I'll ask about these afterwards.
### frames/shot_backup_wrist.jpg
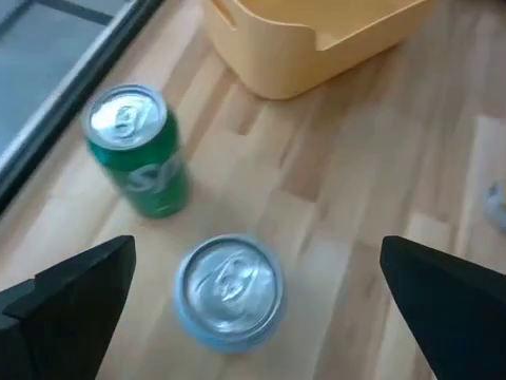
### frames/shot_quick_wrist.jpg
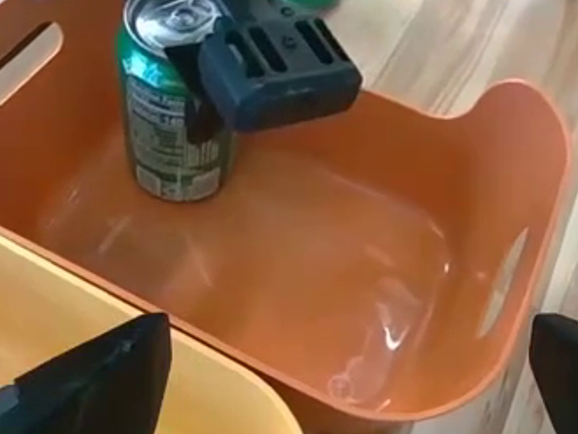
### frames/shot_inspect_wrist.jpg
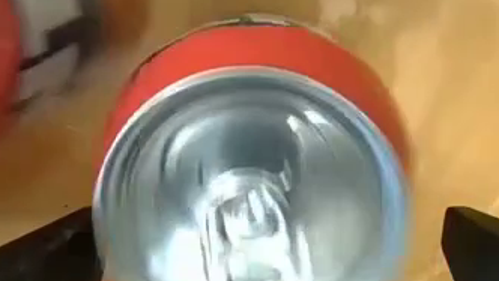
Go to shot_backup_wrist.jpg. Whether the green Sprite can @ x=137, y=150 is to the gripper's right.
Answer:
no
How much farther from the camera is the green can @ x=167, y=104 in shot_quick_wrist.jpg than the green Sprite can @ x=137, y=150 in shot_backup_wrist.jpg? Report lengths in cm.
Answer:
5.9 cm
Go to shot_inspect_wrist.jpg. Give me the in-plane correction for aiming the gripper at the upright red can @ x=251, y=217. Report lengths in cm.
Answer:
left: 0.8 cm, up: 1.6 cm
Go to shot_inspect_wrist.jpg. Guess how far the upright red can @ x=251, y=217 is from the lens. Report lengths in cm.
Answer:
around 8.2 cm
